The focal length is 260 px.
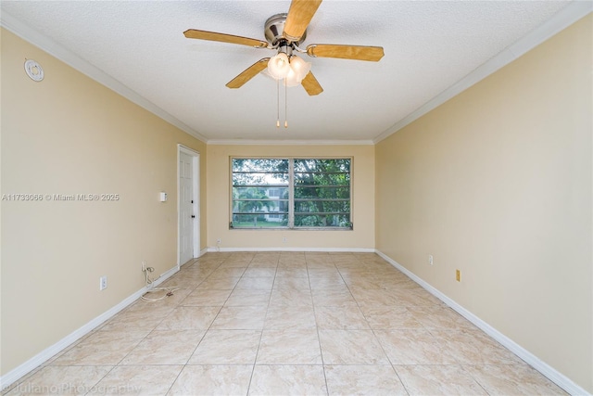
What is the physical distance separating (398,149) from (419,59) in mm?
2235

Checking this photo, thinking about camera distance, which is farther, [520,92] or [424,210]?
[424,210]

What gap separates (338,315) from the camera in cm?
265

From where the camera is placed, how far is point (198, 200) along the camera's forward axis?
5062 mm

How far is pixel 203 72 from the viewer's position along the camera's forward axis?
8.02ft

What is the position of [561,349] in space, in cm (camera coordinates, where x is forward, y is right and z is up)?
(167, 170, -97)

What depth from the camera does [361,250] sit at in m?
5.59

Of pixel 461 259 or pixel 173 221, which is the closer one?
pixel 461 259

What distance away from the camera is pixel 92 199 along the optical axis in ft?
7.84

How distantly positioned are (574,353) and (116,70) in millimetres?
4071

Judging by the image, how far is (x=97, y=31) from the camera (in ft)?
5.97

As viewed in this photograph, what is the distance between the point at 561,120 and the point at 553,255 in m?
0.88

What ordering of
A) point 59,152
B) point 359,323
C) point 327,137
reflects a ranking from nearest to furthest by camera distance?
point 59,152 < point 359,323 < point 327,137

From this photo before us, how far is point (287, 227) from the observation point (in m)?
5.72

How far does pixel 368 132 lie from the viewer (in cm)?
479

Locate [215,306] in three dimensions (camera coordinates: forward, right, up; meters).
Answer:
(2.87, -0.90, -1.20)

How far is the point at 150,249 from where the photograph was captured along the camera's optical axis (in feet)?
11.1

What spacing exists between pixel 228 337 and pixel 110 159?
6.85 ft

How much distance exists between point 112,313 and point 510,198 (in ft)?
12.4

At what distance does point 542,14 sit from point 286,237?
482 centimetres

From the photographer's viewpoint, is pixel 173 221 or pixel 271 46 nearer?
pixel 271 46

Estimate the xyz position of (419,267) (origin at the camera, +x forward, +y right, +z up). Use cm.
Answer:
(357, 169, -96)

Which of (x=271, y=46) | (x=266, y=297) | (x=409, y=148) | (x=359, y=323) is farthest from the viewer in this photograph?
(x=409, y=148)
